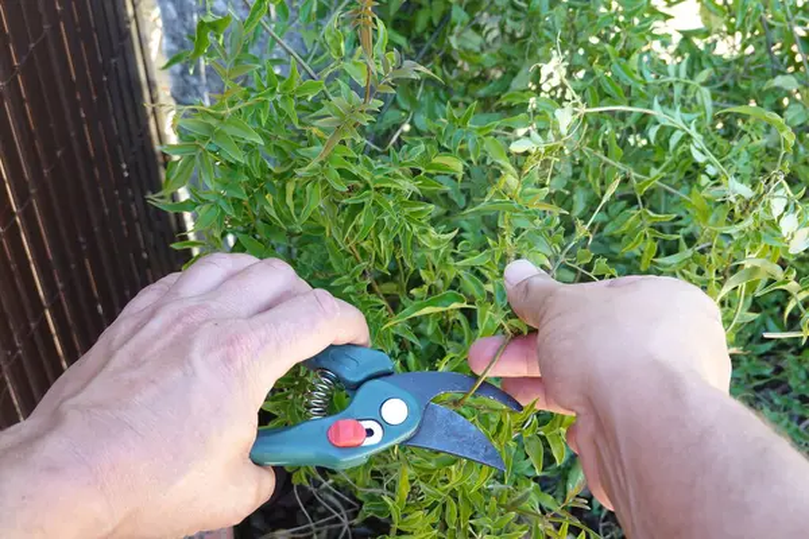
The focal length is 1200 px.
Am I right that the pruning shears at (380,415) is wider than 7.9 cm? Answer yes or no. no
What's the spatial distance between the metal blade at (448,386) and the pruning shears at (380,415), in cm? The actual distance between the metal blade at (448,386) and the pruning shears at (380,415) is close to 4.5 cm.
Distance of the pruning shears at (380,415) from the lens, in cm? Judging by eye, the pruning shears at (380,415) are 60.4 cm from the camera.
